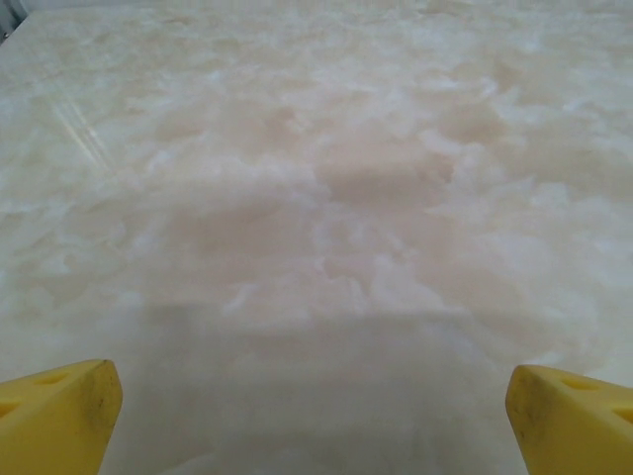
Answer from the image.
[request] Range to the spot at (x=165, y=305), in m?
[reply] It's 0.166 m away.
[request] Depth-wise, which is further back, the spot at (x=294, y=139) or the spot at (x=115, y=275)?
[reply] My answer is the spot at (x=294, y=139).
[request] How far back from the lens is the spot at (x=42, y=125), in m?
[reply] Roughly 0.253 m from the viewpoint.
[request] what is distance of the spot at (x=605, y=260) to the camera
(in m)
[reply] Estimated at 0.162 m.
[request] Would you say the spot at (x=113, y=288) or the spot at (x=133, y=425) is farther from the camera?
[reply] The spot at (x=113, y=288), by depth.
